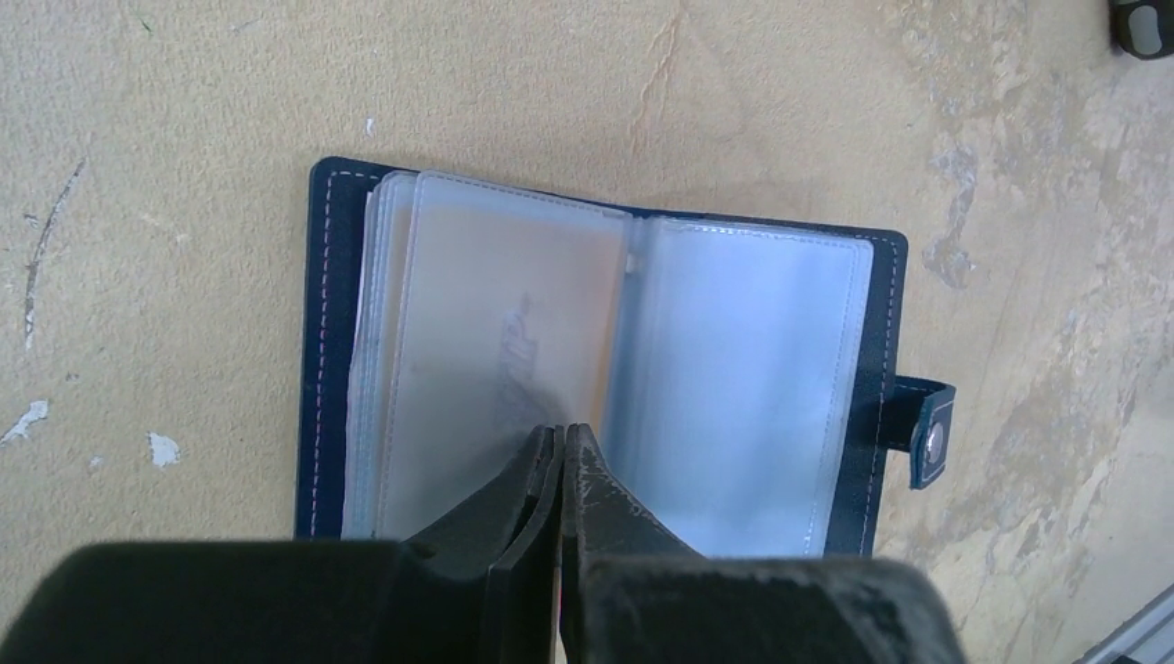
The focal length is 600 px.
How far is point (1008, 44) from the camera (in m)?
0.247
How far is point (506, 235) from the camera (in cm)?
14.2
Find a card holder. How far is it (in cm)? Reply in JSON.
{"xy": [683, 328], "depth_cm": 15.8}
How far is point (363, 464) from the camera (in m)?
0.133
